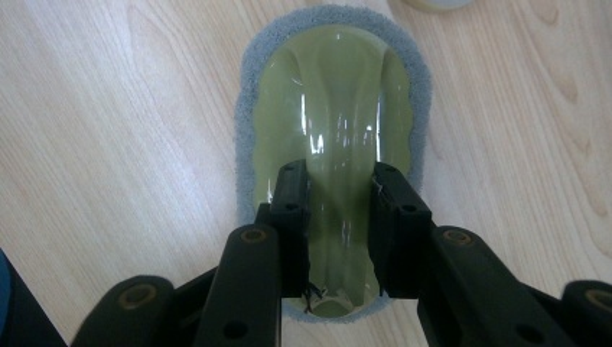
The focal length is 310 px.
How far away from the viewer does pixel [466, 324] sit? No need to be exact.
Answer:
2 inches or so.
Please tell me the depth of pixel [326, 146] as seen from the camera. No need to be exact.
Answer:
Depth: 4 inches.
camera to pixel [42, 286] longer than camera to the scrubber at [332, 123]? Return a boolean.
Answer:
true
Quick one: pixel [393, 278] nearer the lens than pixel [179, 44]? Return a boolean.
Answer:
true
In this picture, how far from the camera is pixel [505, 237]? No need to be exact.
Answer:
The camera is 8 inches from pixel [505, 237].
